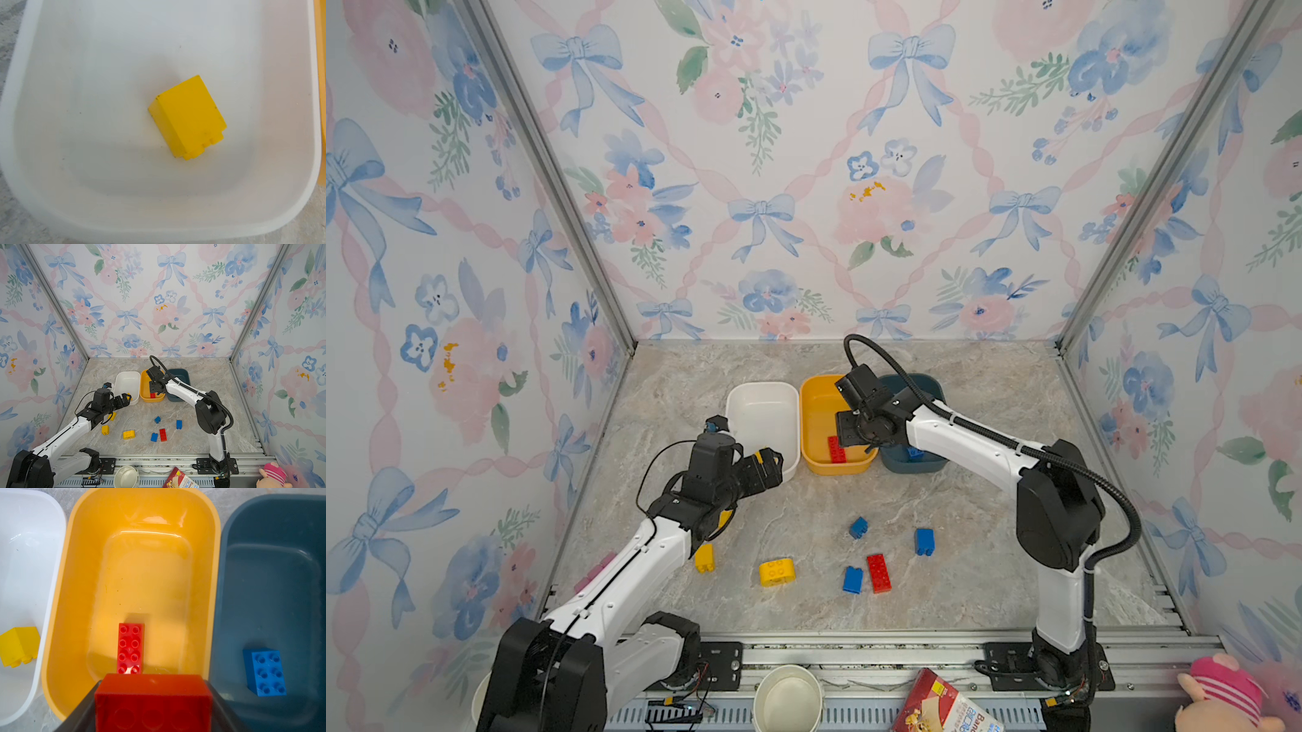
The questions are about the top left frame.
pixel [170, 28] distance to camera: 230 mm
camera-to-yellow brick at [189, 119] distance: 187 mm
farther from camera (the white tub at [19, 109] vs pixel [285, 109]): Pixel [285, 109]
range to pixel [98, 135]: 206 mm
depth order pixel [295, 103] vs pixel [160, 28] - farther: Pixel [160, 28]
pixel [78, 157] distance from lens: 202 mm
pixel [72, 4] range from camera: 209 mm
